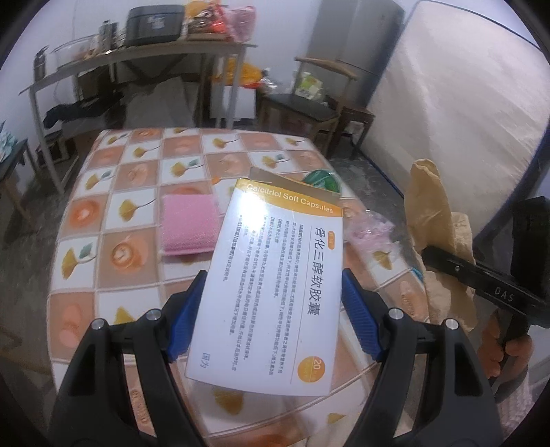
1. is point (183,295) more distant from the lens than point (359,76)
no
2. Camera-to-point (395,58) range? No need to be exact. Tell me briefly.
I'd say 1.23 metres.
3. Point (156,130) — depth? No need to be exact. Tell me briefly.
0.48 metres or so.
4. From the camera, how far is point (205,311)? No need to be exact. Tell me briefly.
It's 0.09 metres away.
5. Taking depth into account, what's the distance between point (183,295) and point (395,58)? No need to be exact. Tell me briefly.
Looks like 2.16 metres.
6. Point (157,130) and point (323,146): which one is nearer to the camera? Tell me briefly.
Going with point (157,130).
